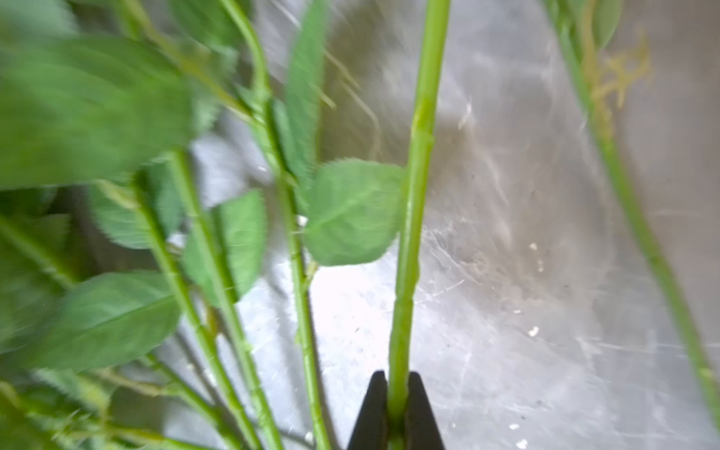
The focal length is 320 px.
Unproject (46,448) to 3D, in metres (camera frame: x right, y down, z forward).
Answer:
(-0.116, 0.077, 0.139)

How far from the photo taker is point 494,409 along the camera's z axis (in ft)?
0.479

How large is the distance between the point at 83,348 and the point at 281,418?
0.085 meters

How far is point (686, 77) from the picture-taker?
10.4cm

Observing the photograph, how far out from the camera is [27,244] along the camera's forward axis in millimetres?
136

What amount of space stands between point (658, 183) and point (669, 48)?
4.6cm

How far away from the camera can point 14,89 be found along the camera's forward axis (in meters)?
0.084

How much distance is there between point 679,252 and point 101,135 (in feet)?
0.662

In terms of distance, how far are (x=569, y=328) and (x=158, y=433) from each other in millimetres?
198

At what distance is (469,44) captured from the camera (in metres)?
0.114

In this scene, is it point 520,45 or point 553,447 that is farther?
point 553,447

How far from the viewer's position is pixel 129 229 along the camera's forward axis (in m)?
0.140

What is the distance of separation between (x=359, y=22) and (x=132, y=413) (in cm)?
19.7

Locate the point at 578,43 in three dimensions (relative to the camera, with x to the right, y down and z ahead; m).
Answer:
(0.080, -0.062, 0.107)

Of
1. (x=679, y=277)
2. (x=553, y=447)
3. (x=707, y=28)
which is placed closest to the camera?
(x=707, y=28)

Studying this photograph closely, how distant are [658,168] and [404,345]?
117 millimetres

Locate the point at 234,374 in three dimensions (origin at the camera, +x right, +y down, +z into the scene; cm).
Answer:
(-5.7, 6.5, 16.2)

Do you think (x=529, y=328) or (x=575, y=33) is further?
(x=529, y=328)

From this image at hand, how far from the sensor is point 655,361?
0.129 metres

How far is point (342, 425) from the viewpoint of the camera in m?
0.160

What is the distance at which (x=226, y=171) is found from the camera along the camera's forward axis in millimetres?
140

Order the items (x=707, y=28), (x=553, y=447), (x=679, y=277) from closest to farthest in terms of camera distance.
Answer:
(x=707, y=28)
(x=679, y=277)
(x=553, y=447)

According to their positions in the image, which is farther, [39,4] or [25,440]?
[25,440]
